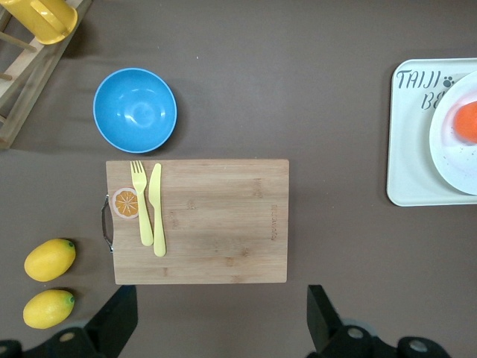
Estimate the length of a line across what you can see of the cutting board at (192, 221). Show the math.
Actual span ≈ 32.2 cm
Edge pixels: (112, 221), (287, 221)
Span in the image = 287 − 112 = 175 px
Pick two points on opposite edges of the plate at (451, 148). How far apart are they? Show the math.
Actual span ≈ 18.1 cm
Edge pixels: (453, 86), (453, 186)
Span in the image = 186 − 86 = 100 px
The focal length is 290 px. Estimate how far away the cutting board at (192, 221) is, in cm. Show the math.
Depth = focal length × actual span / span in the image = 290 × 32.2 / 175 = 53.4 cm
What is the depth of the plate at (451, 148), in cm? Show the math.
Depth = focal length × actual span / span in the image = 290 × 18.1 / 100 = 52.5 cm
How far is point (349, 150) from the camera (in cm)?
53.4
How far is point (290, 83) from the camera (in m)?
0.514
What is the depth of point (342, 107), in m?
0.522
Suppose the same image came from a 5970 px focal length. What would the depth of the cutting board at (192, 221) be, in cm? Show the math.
Depth = focal length × actual span / span in the image = 5970 × 32.2 / 175 = 1098.5 cm
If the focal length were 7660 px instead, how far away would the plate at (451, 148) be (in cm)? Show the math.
Depth = focal length × actual span / span in the image = 7660 × 18.1 / 100 = 1386.5 cm
